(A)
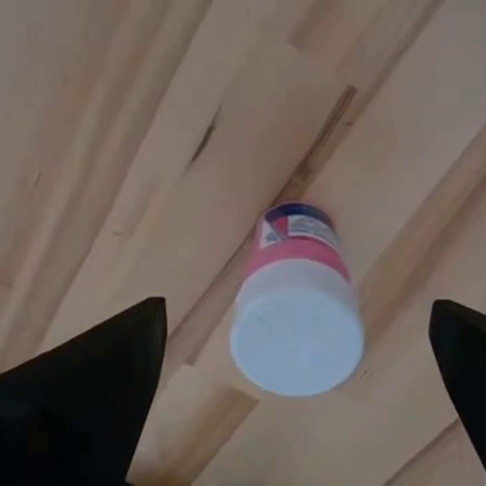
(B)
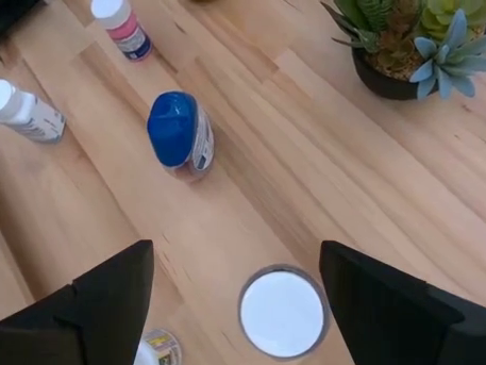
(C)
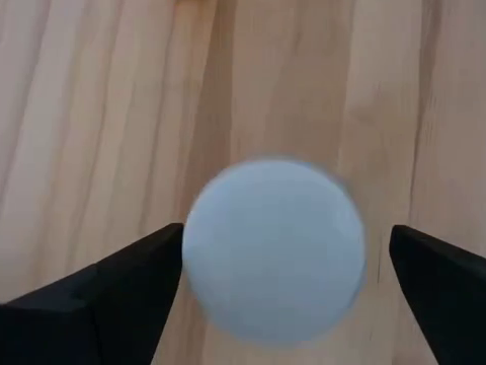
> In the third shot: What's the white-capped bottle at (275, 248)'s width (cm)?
approximately 4.7 cm
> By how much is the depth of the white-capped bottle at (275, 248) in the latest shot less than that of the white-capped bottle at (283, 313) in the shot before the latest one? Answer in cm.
12.5 cm
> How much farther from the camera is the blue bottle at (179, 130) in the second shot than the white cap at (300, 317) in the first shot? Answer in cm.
17.0 cm
